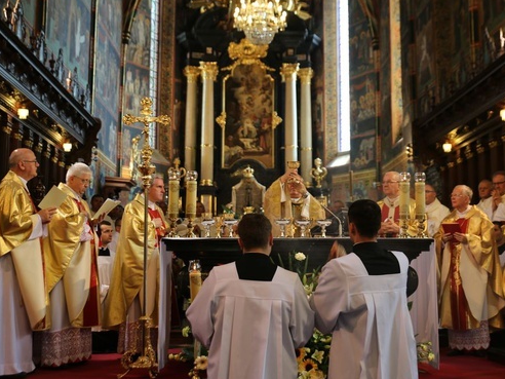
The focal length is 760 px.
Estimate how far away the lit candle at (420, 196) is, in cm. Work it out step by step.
Edges: (419, 171), (419, 216)
Physical size: about 38.9 cm
Size in the image = 216 - 171 = 45 px
Depth = focal length * physical size / size in the image = 760 * 38.9 / 45 = 657.0 cm
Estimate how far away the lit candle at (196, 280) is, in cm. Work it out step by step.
Edges: (192, 260), (192, 301)
Physical size: about 33.5 cm
Size in the image = 301 - 260 = 41 px
Depth = focal length * physical size / size in the image = 760 * 33.5 / 41 = 621.0 cm
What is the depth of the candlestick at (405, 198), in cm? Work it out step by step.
Edges: (405, 172), (404, 219)
Physical size: about 41.4 cm
Size in the image = sqrt((405 - 404)^2 + (219 - 172)^2) = 47 px
Depth = focal length * physical size / size in the image = 760 * 41.4 / 47 = 669.4 cm
